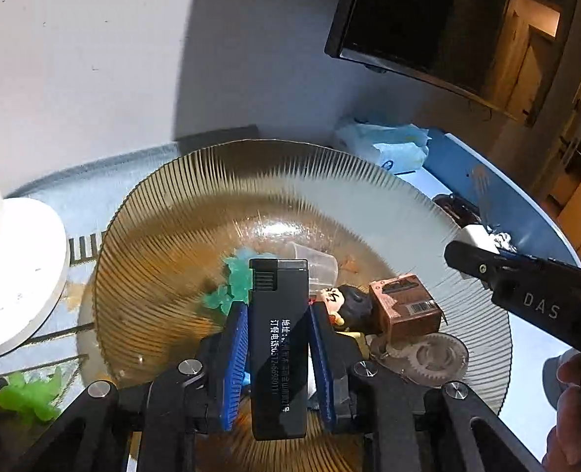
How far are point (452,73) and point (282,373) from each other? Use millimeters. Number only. 383
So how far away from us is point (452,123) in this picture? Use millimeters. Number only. 609
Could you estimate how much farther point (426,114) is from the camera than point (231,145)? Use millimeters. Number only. 295
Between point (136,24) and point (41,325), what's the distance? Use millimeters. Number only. 252
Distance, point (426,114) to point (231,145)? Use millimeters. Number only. 466
